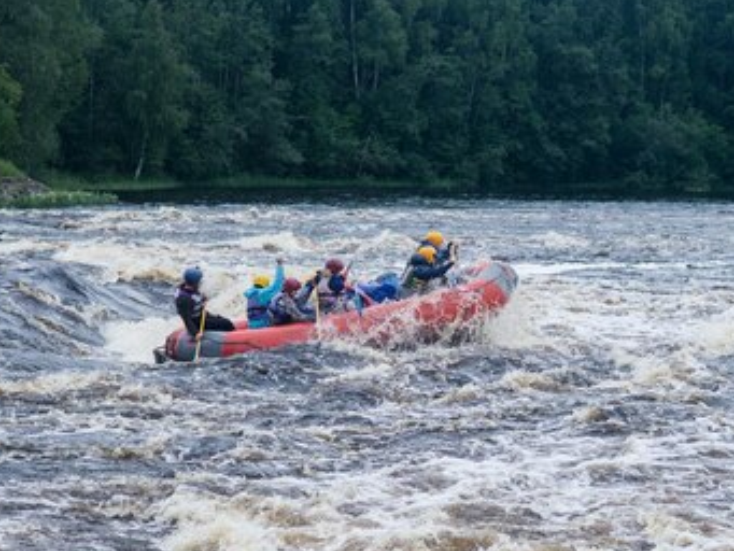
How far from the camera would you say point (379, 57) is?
78491mm

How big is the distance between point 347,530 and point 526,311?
12248 mm

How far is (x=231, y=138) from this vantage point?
69.6 metres

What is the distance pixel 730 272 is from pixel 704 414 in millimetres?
15890

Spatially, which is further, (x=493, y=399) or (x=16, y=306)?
(x=16, y=306)

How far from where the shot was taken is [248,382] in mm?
16873

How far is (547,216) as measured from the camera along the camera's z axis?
4979cm

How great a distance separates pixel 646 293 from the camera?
26413 millimetres

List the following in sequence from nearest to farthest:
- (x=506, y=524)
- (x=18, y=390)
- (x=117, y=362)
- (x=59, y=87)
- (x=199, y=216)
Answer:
(x=506, y=524) < (x=18, y=390) < (x=117, y=362) < (x=199, y=216) < (x=59, y=87)

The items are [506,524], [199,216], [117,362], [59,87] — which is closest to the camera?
[506,524]

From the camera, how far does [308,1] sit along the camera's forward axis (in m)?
79.1

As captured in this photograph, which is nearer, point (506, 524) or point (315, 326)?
point (506, 524)

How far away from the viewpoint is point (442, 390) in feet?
53.8

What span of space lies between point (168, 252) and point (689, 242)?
1456 cm

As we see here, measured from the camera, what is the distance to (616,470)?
12555 mm

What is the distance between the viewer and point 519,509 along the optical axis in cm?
1135

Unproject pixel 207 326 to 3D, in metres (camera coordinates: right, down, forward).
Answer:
(-2.00, 0.64, 18.65)

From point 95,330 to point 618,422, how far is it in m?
9.70

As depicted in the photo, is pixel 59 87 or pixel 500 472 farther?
pixel 59 87

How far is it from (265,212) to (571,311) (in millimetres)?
25626

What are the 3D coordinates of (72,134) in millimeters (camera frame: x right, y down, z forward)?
(-12778, -6102, 65064)

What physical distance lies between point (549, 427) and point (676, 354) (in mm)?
4920

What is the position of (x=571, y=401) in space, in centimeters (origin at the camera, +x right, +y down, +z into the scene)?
(221, 136, 1584)
